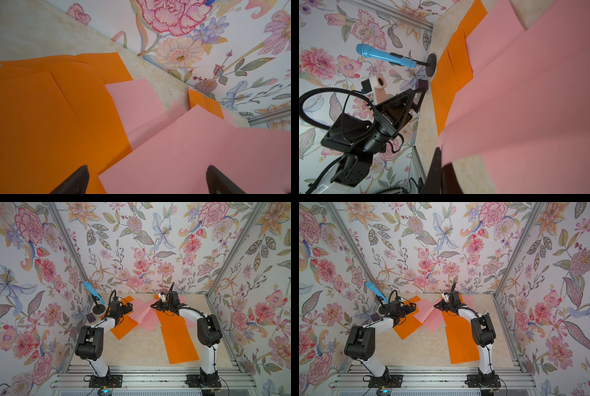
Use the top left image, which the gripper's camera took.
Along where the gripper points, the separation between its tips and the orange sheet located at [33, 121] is 2.9 inches.
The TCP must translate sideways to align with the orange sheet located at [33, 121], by 6.1 inches left.
